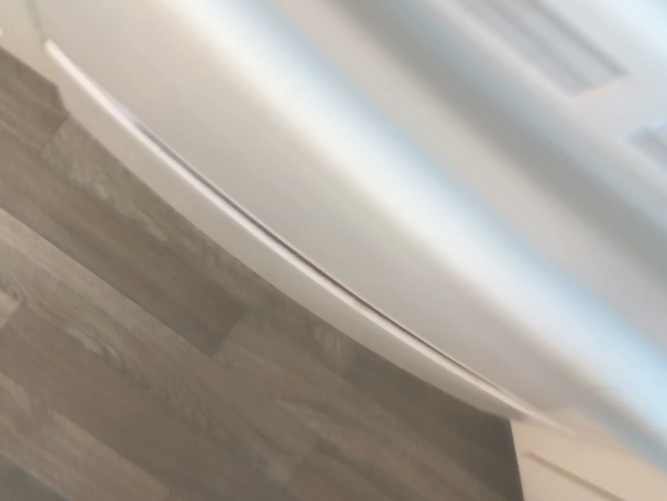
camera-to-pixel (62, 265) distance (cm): 85.1
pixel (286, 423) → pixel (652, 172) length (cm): 75.1
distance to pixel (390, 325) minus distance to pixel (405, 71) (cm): 39.9
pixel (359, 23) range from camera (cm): 21.4
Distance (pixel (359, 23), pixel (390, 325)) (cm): 42.5
